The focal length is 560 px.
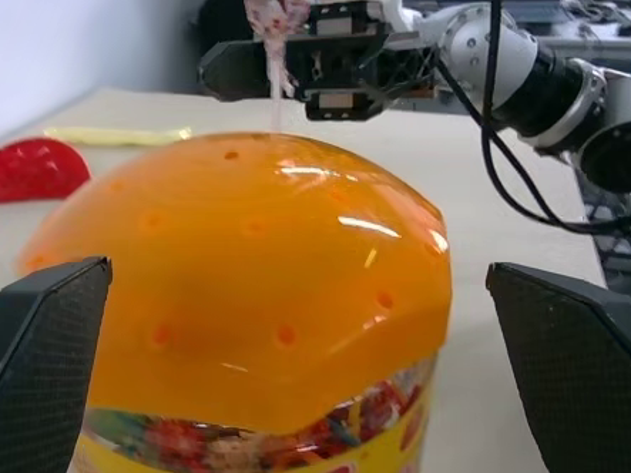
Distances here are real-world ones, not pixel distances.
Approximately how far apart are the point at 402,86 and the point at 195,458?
0.668 ft

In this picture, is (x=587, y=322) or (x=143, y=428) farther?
(x=143, y=428)

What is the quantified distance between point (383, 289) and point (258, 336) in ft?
0.117

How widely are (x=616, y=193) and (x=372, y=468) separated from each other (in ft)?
0.997

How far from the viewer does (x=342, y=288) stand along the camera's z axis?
13.9 cm

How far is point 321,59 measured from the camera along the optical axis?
0.292m

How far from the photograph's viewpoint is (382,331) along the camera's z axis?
0.139 m

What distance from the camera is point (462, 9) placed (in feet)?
1.164

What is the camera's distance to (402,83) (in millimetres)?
282

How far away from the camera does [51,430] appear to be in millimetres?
70

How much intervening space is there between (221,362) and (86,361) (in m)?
0.044

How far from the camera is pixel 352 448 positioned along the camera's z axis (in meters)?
0.165

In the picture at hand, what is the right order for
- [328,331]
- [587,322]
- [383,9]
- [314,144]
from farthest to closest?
[383,9]
[314,144]
[328,331]
[587,322]

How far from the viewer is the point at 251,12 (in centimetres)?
19.5

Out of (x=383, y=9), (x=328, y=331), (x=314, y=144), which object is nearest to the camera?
(x=328, y=331)

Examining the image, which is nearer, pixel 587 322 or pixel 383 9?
pixel 587 322

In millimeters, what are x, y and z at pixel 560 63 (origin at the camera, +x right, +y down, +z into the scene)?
(153, -108, 363)

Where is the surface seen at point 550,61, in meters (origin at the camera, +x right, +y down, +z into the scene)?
(0.145, -0.108, 0.359)

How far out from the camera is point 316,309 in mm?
134

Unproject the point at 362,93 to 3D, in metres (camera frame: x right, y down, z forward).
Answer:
(0.024, -0.074, 0.293)

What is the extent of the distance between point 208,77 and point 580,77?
0.799 ft

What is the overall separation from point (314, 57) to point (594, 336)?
246 mm

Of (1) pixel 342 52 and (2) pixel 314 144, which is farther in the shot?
(1) pixel 342 52
